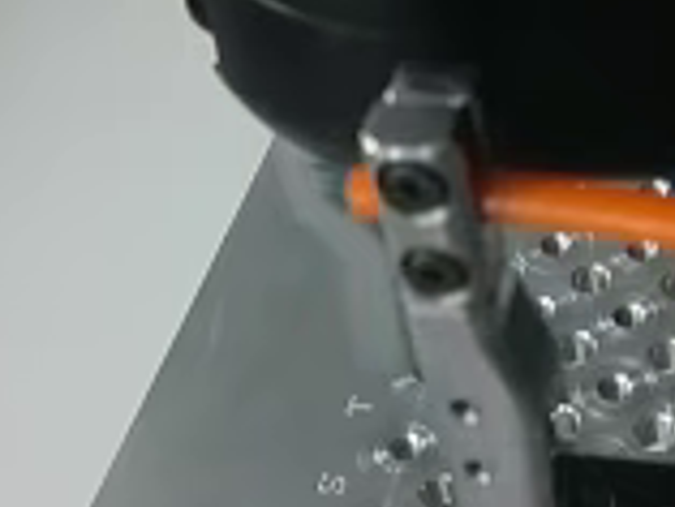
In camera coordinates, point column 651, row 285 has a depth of 27.7 centimetres.
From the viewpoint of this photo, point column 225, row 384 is 28.8 centimetres away.
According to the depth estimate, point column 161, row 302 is 136.1 centimetres from the camera.
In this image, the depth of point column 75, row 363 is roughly 133.0 centimetres.
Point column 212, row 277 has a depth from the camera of 31.2 centimetres.
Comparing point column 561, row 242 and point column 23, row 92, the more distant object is point column 23, row 92.
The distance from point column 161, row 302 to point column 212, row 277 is 106.0 centimetres.
